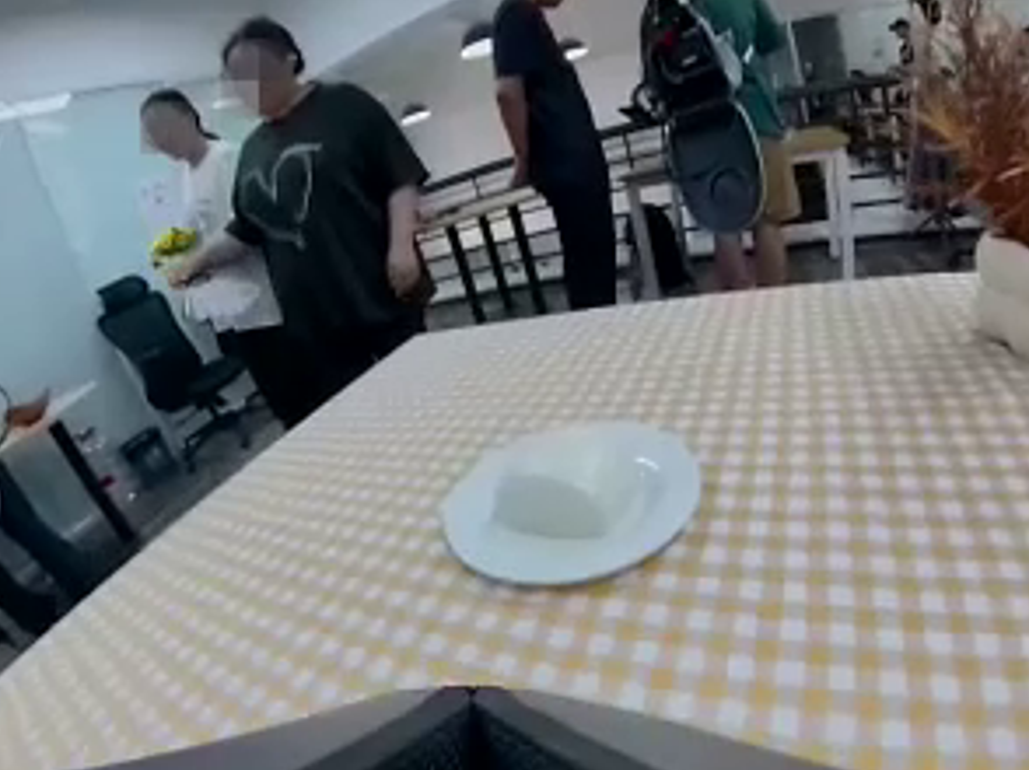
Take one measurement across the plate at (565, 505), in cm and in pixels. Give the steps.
Physical size ≈ 16.0 cm
Edge pixels: (446, 504), (698, 504)
Size in pixels = 698 - 446 = 252 px
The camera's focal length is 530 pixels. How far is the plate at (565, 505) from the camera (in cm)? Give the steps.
Distance = focal length × physical size / size in pixels = 530 × 16.0 / 252 = 33.7 cm
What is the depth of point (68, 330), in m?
2.445
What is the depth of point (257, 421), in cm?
311.2
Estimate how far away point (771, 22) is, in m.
1.438
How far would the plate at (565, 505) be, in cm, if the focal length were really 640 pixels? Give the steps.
Distance = focal length × physical size / size in pixels = 640 × 16.0 / 252 = 40.6 cm
